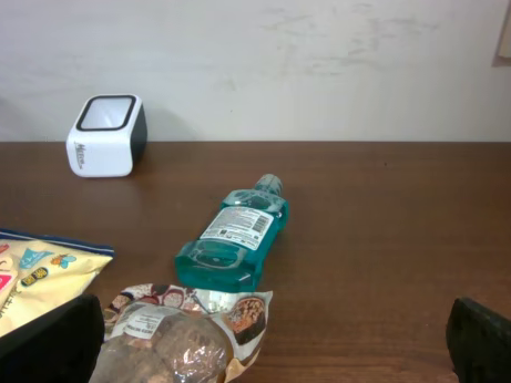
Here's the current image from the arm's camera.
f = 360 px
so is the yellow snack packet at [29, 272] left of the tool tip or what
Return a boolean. True
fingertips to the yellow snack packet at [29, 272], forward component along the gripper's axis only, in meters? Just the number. 0.166
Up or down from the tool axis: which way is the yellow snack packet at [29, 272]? down
